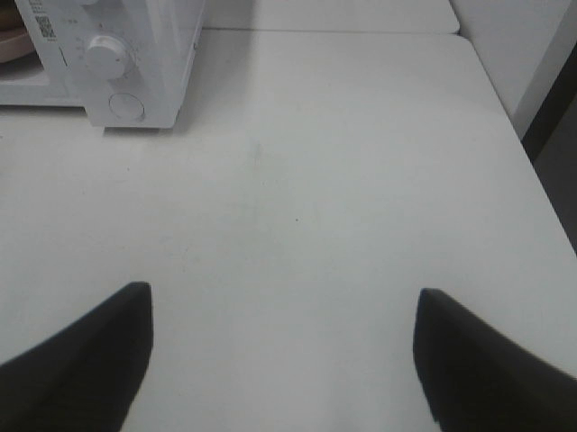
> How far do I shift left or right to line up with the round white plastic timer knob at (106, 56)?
Left by 6.3 inches
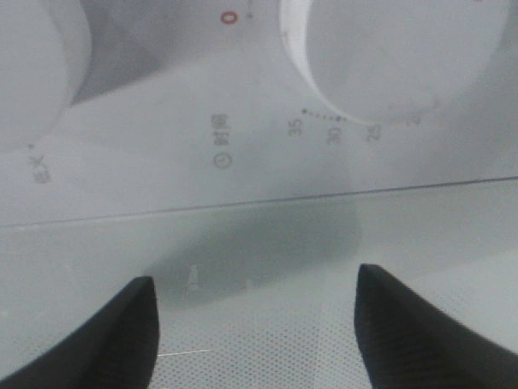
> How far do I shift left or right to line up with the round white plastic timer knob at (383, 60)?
Right by 0.9 inches
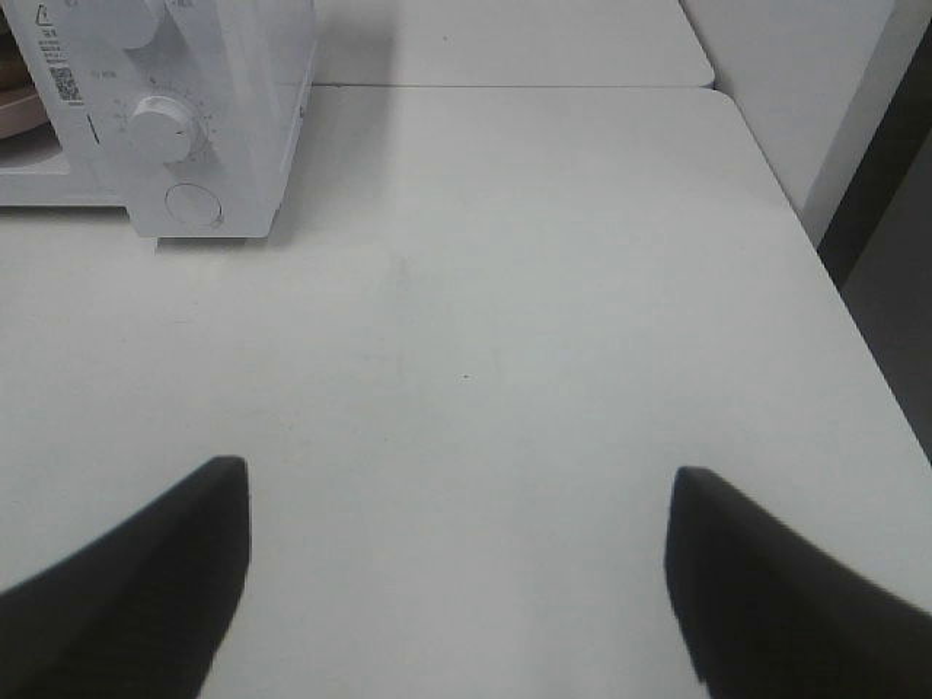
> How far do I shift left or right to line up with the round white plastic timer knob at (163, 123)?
Left by 6.7 inches
